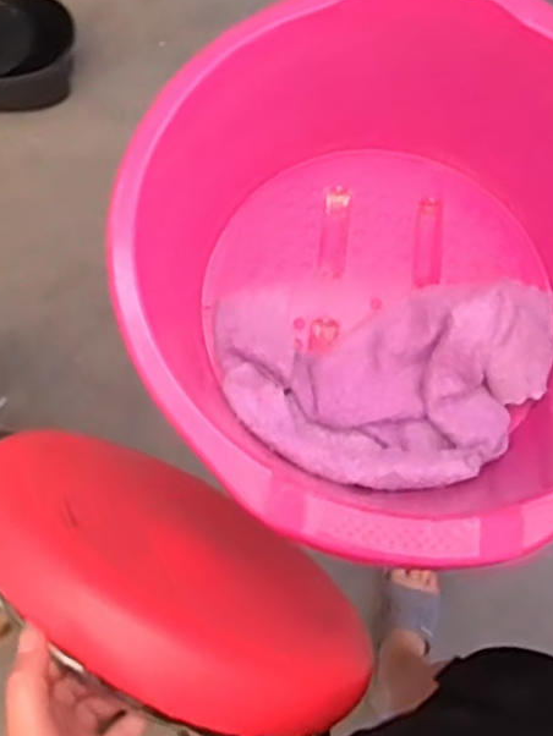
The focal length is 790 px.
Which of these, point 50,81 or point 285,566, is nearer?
point 285,566

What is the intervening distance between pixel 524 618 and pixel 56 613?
3.633ft

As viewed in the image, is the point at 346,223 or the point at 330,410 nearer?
the point at 330,410

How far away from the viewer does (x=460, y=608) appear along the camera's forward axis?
1.435 meters

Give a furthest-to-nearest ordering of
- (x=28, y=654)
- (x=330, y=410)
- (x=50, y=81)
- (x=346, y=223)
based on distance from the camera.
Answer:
(x=50, y=81), (x=346, y=223), (x=330, y=410), (x=28, y=654)

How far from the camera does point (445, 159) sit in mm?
714

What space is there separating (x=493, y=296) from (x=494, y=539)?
0.223 m

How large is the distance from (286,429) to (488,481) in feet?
0.522

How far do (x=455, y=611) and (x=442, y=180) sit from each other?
93.9 centimetres

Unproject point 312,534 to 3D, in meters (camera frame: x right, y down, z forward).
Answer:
(0.020, 0.095, 0.469)

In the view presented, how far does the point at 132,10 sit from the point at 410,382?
4.990 ft

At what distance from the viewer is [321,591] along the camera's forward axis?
0.598 m

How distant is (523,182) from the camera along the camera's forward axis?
27.03 inches

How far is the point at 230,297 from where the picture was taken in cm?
68.6

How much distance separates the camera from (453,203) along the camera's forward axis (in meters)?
0.719

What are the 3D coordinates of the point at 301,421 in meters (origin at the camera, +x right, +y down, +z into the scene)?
(0.020, 0.042, 0.656)

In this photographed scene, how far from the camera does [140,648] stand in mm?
482

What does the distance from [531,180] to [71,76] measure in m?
1.385

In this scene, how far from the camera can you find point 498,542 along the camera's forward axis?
1.567 feet

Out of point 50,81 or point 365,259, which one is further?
point 50,81

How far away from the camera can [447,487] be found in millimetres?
609

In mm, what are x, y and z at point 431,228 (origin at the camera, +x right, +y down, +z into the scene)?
(139, -127, 713)

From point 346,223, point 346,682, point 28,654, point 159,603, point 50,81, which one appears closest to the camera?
point 28,654
